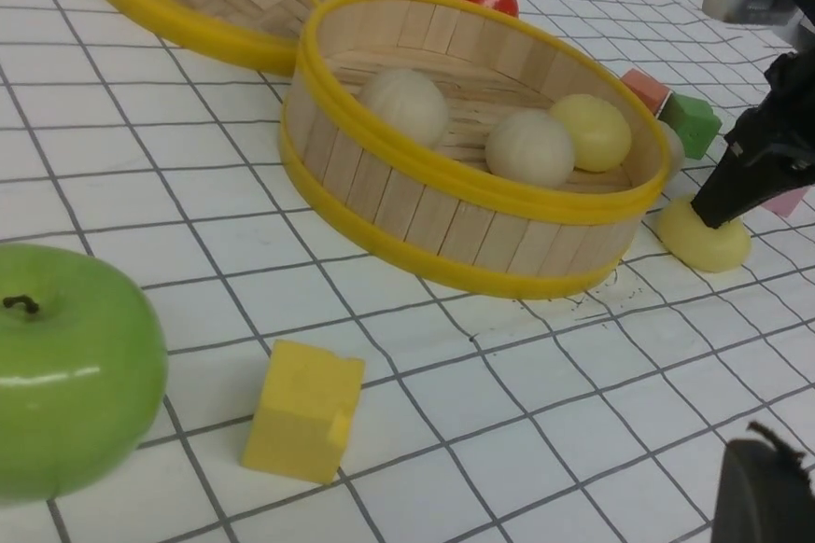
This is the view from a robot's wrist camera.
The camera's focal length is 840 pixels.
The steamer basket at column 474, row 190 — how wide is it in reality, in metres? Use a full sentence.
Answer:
The estimated width of the steamer basket at column 474, row 190 is 0.198 metres.
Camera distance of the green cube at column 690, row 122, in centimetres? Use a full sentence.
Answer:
Relative to the camera, the green cube at column 690, row 122 sits at a depth of 62.0 centimetres.
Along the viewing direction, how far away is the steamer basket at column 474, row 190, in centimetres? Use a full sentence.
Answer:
The depth of the steamer basket at column 474, row 190 is 39.3 centimetres.
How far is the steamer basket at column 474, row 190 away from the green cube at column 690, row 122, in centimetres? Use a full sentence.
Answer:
The estimated distance from the green cube at column 690, row 122 to the steamer basket at column 474, row 190 is 28.6 centimetres.
